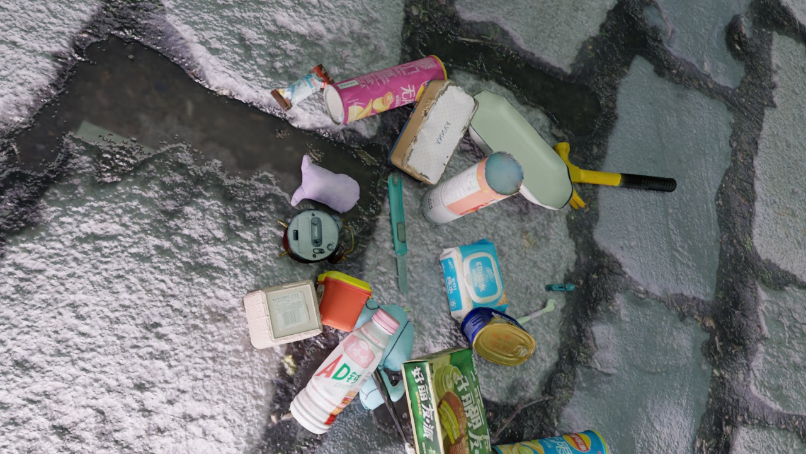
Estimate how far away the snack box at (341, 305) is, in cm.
88.3
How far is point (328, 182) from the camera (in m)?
0.916
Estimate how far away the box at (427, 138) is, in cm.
98.4
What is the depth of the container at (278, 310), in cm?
83.5
